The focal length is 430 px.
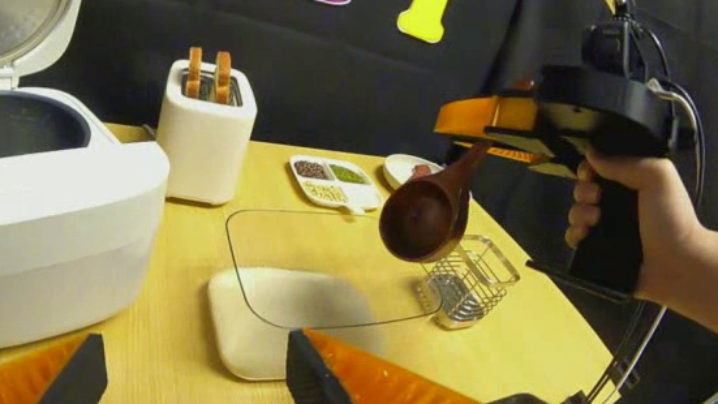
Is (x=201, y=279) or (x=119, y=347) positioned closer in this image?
(x=119, y=347)

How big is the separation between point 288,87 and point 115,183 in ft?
2.094

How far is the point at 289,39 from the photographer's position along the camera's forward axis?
76.5cm

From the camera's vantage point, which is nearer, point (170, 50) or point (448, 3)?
point (170, 50)

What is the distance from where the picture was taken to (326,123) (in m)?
0.913

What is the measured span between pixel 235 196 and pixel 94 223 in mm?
386

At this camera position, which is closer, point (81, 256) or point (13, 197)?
point (13, 197)

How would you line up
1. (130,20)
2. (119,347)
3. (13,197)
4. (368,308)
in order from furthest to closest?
(130,20), (368,308), (119,347), (13,197)

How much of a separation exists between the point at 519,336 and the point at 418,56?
0.707 m

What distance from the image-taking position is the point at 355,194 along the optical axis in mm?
738

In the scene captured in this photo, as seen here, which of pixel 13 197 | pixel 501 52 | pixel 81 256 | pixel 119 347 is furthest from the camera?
pixel 501 52

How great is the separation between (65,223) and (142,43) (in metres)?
0.580

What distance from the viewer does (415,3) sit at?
85.0 cm

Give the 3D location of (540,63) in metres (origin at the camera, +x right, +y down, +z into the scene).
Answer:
(0.534, -0.384, 1.018)

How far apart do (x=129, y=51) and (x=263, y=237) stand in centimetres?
46.3

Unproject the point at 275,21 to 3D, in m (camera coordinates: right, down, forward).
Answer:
(-0.141, -0.396, 0.730)

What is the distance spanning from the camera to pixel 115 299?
0.302m

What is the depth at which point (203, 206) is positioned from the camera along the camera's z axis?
559 mm

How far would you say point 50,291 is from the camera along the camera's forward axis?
9.18 inches

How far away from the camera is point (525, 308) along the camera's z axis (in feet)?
2.127

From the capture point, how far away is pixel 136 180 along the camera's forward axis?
0.818 ft

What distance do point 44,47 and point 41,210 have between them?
0.315 meters

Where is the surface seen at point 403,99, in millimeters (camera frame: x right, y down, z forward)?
(117, -269, 984)
